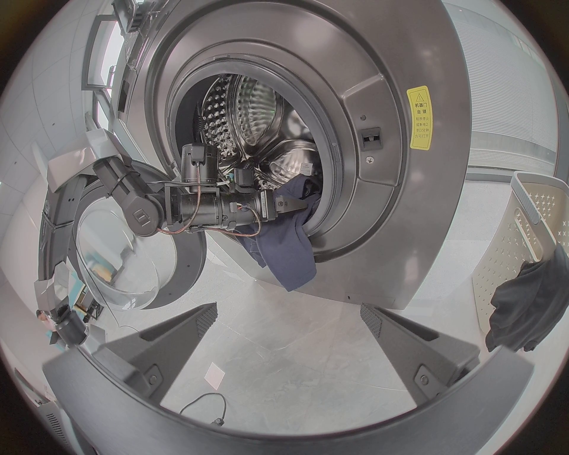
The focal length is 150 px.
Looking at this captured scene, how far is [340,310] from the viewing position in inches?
17.07

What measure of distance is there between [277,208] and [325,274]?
205mm

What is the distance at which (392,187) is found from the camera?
14.2cm

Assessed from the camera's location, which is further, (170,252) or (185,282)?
(185,282)

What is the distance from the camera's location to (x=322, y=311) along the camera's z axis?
1.493ft

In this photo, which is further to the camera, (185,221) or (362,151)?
(185,221)

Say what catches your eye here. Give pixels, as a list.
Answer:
- thin cable (225,406)

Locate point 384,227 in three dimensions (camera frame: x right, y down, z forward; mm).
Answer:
(131, 1, 182)

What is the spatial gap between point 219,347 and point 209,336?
0.080 m

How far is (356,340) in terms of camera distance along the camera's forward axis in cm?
34.9

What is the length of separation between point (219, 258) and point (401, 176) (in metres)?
0.925

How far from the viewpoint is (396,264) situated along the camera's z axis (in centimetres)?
22.1

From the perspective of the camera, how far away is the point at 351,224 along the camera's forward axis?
0.209 metres

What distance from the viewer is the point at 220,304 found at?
2.076ft

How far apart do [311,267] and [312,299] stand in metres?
0.286

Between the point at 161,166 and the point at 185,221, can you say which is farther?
the point at 161,166

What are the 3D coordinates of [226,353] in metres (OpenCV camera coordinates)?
(-0.214, 0.469, 0.447)

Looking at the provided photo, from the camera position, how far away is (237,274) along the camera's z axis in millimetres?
727
